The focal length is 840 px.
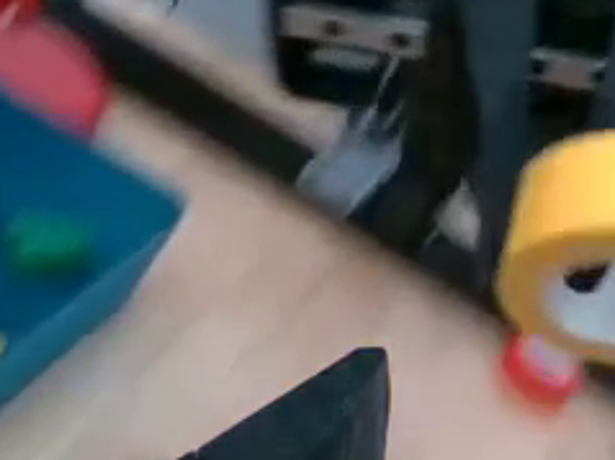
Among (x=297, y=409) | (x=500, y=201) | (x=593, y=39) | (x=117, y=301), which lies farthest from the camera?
(x=117, y=301)

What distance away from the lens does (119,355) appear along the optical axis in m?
0.470

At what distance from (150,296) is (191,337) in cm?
3.6

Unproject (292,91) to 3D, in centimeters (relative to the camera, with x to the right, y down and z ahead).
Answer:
(-0.4, -4.4, 27.1)

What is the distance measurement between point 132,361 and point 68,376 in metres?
0.035

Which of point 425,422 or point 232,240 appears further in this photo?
point 232,240

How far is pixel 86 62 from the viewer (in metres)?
0.648

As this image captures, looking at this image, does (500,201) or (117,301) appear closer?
(500,201)

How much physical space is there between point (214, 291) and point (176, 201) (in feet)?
0.266

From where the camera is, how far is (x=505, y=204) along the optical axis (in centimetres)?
19.1

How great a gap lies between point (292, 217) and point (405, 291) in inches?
4.03

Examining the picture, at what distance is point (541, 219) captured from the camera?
0.168 meters

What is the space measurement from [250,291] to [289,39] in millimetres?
317

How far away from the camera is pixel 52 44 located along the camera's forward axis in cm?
64.0

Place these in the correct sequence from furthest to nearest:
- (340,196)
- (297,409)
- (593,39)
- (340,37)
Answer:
1. (340,196)
2. (340,37)
3. (593,39)
4. (297,409)

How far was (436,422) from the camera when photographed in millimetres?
525

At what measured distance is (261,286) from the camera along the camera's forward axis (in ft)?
1.865

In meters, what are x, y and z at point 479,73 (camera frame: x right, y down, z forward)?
(0.043, -0.040, 0.206)

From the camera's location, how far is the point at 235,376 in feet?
1.608

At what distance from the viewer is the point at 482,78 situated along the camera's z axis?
0.206 meters

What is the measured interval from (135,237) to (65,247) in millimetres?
35

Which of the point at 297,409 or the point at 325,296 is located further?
the point at 325,296

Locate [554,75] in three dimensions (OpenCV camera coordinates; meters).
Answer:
(0.071, -0.045, 0.232)
